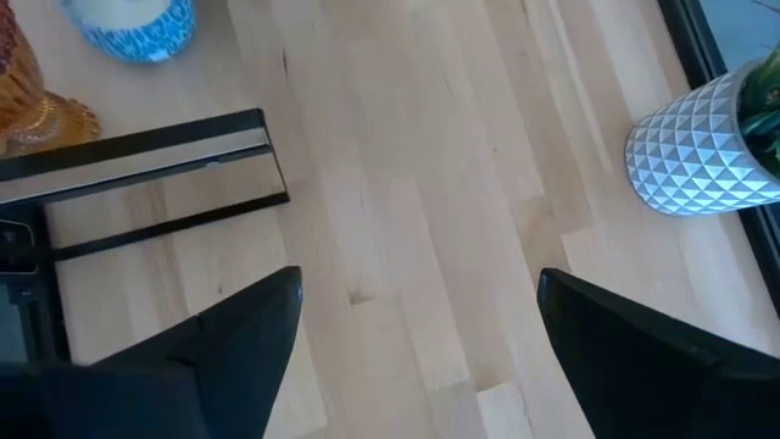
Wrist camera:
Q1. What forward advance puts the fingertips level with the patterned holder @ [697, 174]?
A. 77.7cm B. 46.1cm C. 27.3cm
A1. C.

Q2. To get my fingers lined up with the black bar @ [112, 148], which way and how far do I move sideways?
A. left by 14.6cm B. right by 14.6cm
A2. A.

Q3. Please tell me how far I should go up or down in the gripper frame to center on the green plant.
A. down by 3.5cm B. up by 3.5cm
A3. B.

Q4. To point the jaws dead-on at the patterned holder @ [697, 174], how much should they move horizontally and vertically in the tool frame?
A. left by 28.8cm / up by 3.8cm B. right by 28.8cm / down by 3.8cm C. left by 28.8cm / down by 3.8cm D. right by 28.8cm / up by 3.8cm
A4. B.

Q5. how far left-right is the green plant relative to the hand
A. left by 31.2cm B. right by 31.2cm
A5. B.

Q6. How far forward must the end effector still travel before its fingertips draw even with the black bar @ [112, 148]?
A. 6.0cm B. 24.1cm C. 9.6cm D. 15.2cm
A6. C.

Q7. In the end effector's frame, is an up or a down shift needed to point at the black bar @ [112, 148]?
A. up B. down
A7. A.

